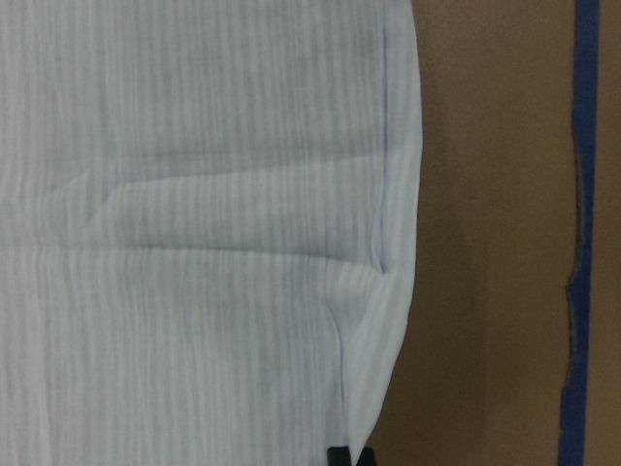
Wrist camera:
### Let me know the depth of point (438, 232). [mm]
about 179 millimeters

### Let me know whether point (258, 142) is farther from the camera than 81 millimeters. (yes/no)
yes

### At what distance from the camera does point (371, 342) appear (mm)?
about 170 millimeters

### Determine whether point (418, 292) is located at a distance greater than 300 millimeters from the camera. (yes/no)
no

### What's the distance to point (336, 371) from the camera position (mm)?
about 176 millimeters

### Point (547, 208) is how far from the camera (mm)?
about 178 millimeters

